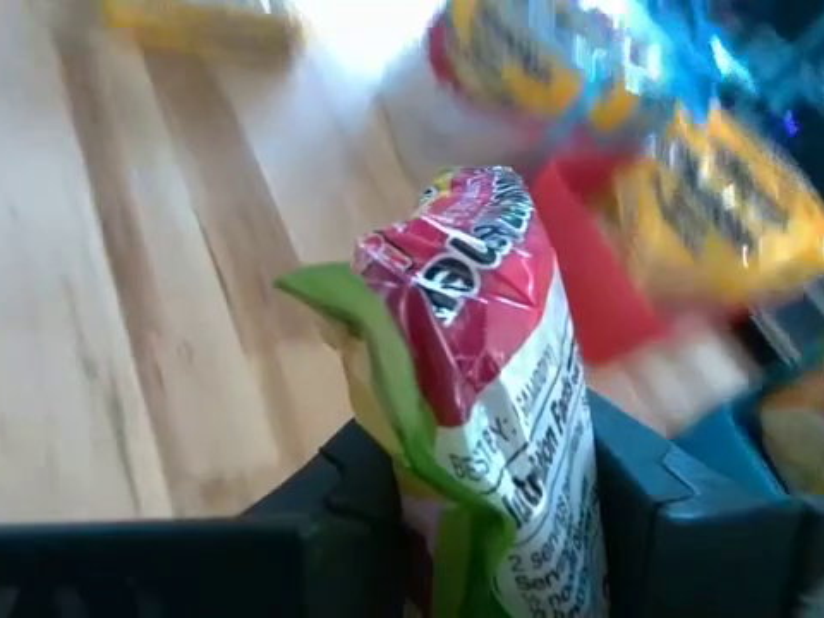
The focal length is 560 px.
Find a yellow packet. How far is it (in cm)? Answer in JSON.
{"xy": [733, 234], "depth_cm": 32.8}
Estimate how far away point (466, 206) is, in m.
0.083
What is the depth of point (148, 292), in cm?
24.8
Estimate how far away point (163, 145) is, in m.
0.299
